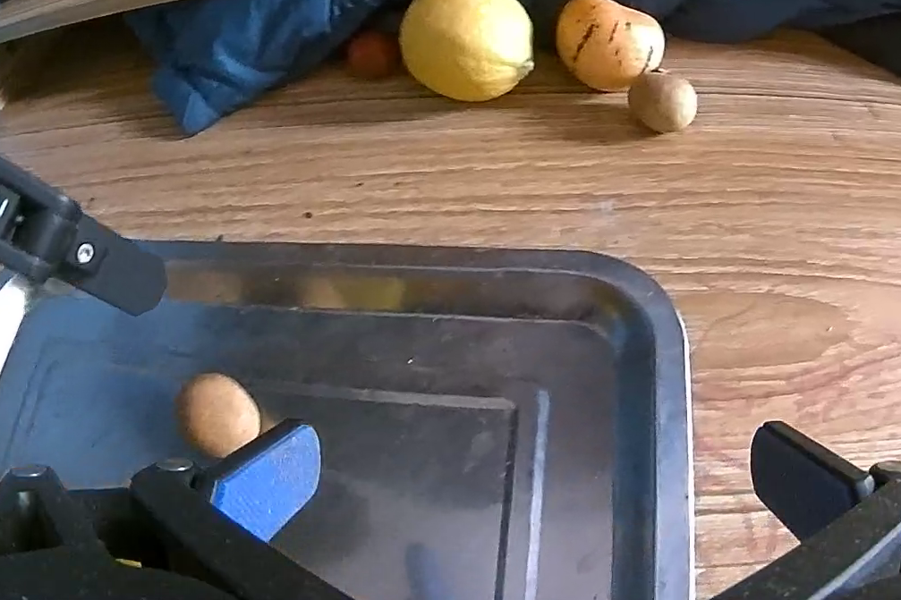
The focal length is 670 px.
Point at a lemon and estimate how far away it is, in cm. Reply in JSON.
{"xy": [467, 38], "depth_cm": 26.6}
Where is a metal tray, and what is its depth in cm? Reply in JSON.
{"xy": [652, 366], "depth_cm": 20.4}
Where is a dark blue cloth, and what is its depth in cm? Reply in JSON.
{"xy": [242, 54], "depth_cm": 29.8}
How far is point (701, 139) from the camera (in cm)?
27.9
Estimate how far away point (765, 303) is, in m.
0.229
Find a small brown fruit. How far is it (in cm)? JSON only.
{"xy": [661, 101], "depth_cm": 26.6}
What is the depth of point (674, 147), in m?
0.277
